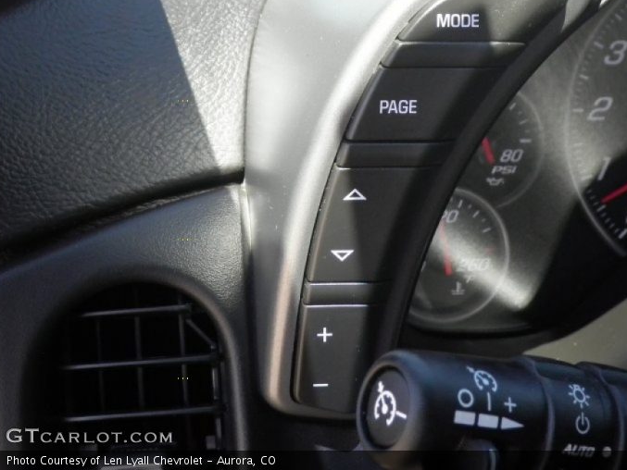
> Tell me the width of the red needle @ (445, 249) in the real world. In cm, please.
0.2
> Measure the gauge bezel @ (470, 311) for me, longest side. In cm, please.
4.2
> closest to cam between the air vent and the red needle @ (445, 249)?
air vent
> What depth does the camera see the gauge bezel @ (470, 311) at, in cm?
57.2
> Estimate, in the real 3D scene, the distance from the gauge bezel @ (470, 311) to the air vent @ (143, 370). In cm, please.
12.6
